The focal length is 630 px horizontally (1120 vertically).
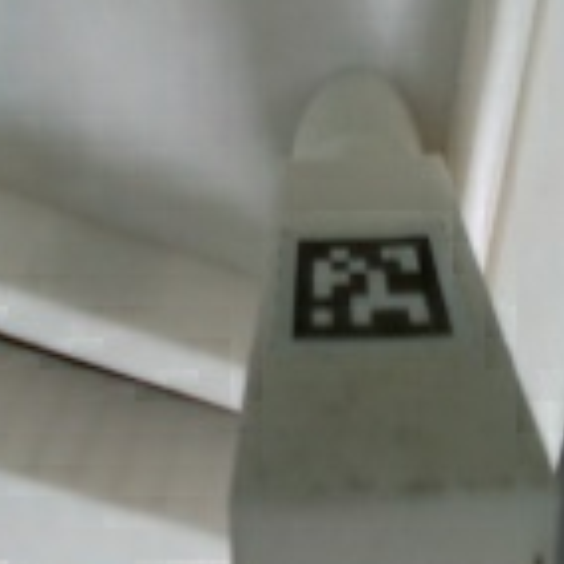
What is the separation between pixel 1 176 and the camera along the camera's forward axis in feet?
0.530

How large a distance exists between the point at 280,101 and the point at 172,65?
0.025 meters

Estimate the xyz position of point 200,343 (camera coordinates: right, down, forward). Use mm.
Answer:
(-18, 8, 144)

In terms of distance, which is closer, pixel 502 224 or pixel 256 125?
pixel 502 224

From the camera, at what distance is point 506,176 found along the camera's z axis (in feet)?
0.387

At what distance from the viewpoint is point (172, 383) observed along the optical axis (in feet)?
0.469

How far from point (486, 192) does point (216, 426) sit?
0.254 ft

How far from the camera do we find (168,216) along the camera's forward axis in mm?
160

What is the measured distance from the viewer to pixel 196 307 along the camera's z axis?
0.495ft

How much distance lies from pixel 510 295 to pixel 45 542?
0.111 metres

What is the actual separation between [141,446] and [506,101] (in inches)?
3.83

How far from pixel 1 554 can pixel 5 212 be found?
0.151ft

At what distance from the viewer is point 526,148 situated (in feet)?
0.381

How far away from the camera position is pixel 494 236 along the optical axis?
0.398 ft

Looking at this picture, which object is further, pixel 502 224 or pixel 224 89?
pixel 224 89

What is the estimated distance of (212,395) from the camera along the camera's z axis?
0.472ft

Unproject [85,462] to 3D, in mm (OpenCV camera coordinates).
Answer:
(-47, 24, 154)

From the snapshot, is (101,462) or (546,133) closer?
(546,133)

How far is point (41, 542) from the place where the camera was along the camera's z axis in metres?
0.154

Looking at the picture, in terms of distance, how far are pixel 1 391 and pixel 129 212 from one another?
0.040m

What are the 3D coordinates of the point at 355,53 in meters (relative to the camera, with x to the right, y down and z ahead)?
(0.017, -0.030, 0.143)
